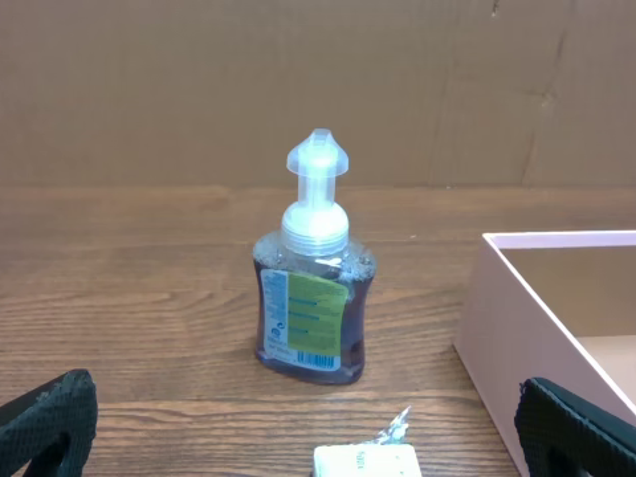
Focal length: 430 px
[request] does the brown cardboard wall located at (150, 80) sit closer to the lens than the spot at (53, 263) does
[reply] no
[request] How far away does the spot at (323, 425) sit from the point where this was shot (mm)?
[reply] 280
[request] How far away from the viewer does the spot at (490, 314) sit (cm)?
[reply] 28.9
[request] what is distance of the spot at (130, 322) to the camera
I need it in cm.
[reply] 35.8
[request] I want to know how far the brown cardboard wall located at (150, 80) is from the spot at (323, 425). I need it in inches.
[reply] 17.9
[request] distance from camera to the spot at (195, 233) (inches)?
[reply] 19.3
